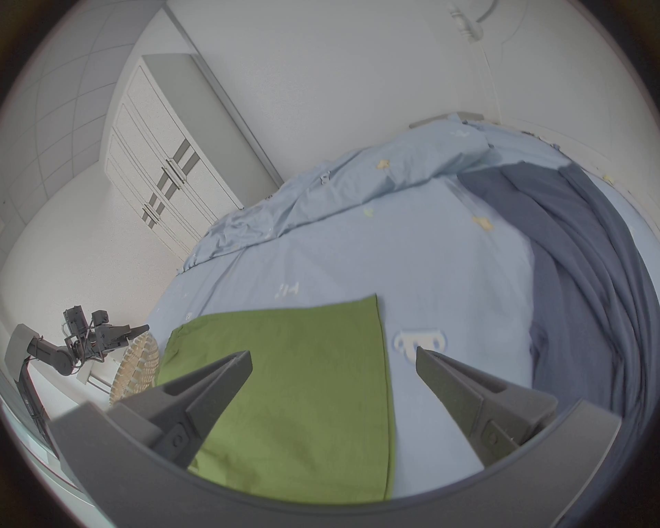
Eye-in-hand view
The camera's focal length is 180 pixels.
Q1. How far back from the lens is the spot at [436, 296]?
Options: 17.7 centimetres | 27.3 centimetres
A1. 17.7 centimetres

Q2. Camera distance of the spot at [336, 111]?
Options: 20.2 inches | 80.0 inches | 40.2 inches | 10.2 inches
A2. 40.2 inches

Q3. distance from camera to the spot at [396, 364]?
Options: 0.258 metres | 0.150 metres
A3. 0.150 metres

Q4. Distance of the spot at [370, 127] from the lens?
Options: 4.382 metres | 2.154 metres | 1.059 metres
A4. 1.059 metres

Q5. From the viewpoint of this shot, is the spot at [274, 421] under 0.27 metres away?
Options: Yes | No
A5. Yes

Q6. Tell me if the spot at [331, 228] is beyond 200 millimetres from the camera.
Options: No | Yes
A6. Yes

